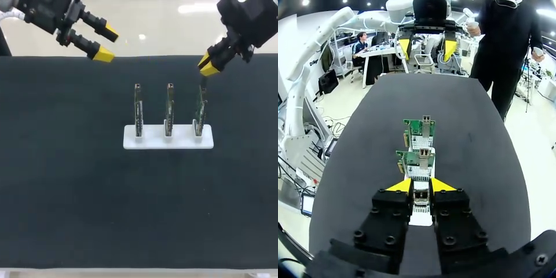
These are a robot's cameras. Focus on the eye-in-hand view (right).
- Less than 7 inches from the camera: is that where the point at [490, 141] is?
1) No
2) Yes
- 1) No
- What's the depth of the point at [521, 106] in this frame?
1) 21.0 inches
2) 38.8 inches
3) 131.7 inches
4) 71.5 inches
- 4) 71.5 inches
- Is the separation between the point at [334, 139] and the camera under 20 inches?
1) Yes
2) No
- 2) No
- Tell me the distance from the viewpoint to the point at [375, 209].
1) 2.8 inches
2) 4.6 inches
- 1) 2.8 inches
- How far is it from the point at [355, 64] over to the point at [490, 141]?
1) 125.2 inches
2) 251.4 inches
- 1) 125.2 inches
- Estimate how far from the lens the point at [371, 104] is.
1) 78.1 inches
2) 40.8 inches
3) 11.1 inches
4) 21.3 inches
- 4) 21.3 inches
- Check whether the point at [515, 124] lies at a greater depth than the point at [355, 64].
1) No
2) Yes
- 1) No
